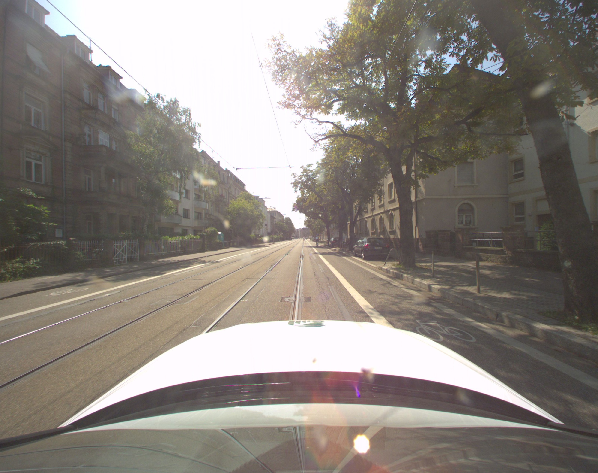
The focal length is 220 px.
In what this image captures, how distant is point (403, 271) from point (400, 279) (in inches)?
31.5

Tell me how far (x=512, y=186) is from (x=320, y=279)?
16910 millimetres

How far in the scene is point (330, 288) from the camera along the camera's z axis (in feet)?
21.6

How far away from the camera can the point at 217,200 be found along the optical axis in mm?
43522

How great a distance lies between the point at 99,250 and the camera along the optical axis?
1320 centimetres

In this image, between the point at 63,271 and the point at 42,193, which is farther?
the point at 42,193

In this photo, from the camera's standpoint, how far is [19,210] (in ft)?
35.0

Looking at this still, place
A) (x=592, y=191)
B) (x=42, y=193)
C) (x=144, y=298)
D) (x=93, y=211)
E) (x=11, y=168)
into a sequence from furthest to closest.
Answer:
(x=93, y=211), (x=42, y=193), (x=11, y=168), (x=592, y=191), (x=144, y=298)

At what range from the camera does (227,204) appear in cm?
5034

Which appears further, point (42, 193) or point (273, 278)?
point (42, 193)

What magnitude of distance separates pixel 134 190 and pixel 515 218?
33.2 m

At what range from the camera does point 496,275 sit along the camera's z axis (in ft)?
24.3

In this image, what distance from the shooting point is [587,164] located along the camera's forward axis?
11.6m

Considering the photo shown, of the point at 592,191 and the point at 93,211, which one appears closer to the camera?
the point at 592,191

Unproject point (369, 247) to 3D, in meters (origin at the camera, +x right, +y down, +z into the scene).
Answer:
(4.31, 0.77, 14.59)

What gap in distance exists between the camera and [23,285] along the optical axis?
792 centimetres

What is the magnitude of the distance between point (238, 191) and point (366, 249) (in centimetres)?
5099

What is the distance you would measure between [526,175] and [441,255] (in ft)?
26.0

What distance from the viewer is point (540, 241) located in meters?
8.51

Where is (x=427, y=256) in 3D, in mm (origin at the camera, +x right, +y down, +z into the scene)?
(7997, 1342, 14341)

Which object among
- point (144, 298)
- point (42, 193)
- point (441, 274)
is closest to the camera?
point (144, 298)

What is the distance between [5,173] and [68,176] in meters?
5.29

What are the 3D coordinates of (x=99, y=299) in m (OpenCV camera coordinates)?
(-5.41, 1.68, 5.94)
